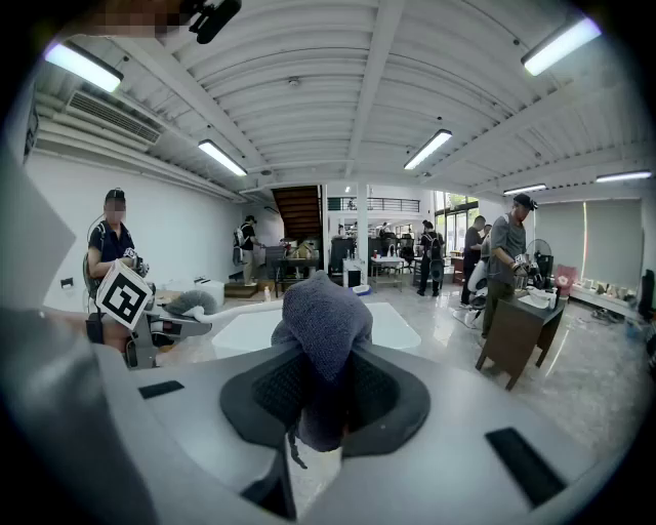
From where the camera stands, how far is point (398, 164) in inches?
112.20

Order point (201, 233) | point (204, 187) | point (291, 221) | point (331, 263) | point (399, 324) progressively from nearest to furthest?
point (399, 324) < point (204, 187) < point (201, 233) < point (331, 263) < point (291, 221)

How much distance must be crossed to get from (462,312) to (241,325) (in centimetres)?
326.1

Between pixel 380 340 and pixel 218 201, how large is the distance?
13.934ft

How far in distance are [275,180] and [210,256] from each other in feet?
7.53

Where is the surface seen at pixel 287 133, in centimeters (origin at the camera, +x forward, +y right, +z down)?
(190.7, -63.1, -196.7)

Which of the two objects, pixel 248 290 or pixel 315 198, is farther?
pixel 315 198

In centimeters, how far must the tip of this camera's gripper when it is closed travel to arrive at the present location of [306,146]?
303.7

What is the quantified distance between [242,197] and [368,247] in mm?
3445

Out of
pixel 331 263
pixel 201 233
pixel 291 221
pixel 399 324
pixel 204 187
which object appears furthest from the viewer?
pixel 291 221

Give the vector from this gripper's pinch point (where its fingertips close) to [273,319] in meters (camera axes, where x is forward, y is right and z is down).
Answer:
(1.210, -0.500, 0.452)

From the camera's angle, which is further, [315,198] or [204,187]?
[315,198]

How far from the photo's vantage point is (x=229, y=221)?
3.60m

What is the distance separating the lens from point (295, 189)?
376.0 cm

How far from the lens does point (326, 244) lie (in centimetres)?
403.4

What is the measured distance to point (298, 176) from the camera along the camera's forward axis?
3.23 metres

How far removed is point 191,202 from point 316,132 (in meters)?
2.72

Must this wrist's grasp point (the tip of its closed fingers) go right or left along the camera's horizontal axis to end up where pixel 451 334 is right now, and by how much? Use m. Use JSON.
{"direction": "right", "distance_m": 1.656}

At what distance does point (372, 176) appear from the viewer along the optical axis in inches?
130.99

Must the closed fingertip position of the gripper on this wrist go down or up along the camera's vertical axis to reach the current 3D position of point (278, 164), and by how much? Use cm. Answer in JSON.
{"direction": "up", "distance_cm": 185.6}

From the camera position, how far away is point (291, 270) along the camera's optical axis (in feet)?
12.17

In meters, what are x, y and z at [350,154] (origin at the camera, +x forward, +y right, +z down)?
(2.320, 0.355, -1.867)

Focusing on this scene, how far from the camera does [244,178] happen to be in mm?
3005

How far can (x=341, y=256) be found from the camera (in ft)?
12.62

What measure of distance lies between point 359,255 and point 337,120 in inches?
105.33

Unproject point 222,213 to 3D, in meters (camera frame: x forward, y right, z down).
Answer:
(3.345, -2.655, -1.247)

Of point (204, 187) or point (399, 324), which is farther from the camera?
point (204, 187)
